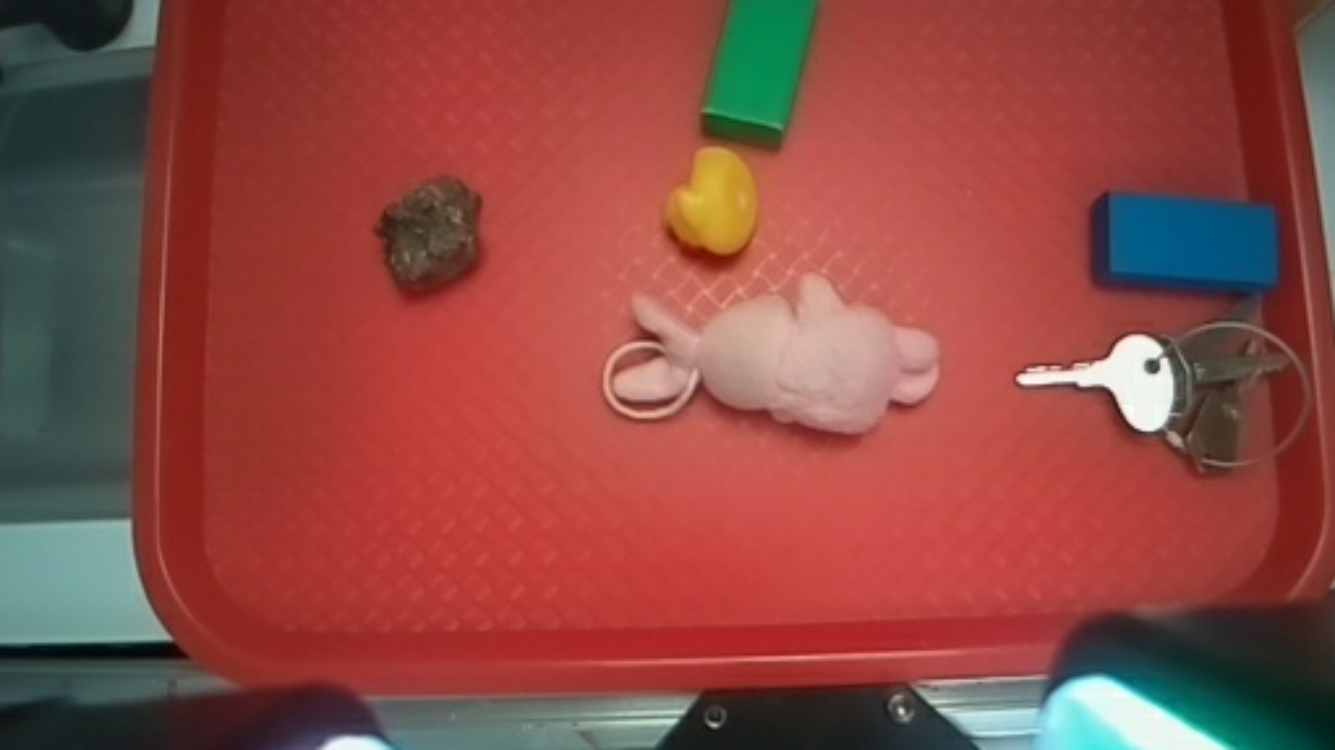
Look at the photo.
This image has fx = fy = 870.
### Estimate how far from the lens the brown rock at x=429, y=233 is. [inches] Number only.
11.6

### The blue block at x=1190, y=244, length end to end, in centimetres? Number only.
6.5

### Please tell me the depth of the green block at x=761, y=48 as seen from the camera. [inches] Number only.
12.0

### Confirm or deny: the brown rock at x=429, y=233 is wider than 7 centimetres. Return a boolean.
false

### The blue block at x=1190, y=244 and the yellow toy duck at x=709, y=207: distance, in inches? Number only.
6.6

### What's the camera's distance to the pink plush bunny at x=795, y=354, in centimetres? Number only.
28.1

